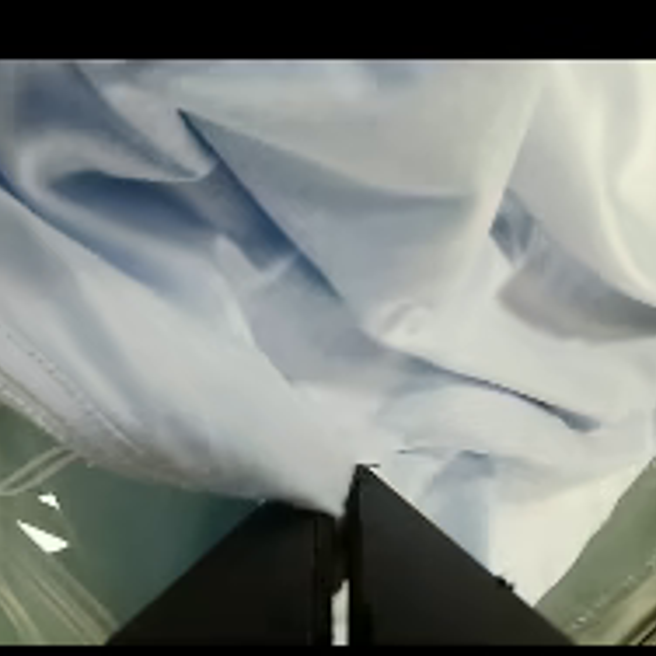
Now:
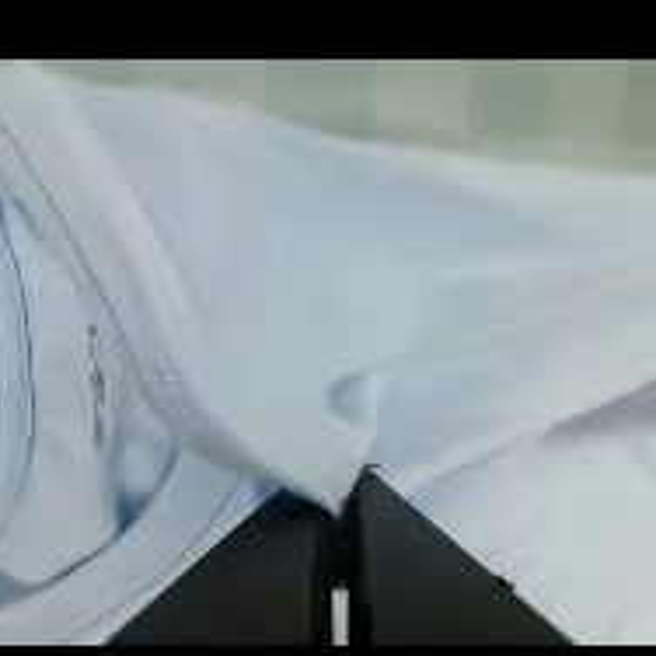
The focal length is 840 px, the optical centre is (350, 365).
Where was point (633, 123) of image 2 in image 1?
out of view
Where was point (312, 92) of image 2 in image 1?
out of view
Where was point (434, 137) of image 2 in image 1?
out of view
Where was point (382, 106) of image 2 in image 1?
out of view
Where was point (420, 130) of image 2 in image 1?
out of view
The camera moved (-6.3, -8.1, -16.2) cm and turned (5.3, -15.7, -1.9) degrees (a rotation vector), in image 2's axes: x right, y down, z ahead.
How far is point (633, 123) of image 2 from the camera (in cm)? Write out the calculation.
Match in image 1: out of view, so can't triangulate
Depth ≈ 33.1 cm
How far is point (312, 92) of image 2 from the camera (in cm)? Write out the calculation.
Match in image 1: out of view, so can't triangulate
Depth ≈ 25.6 cm
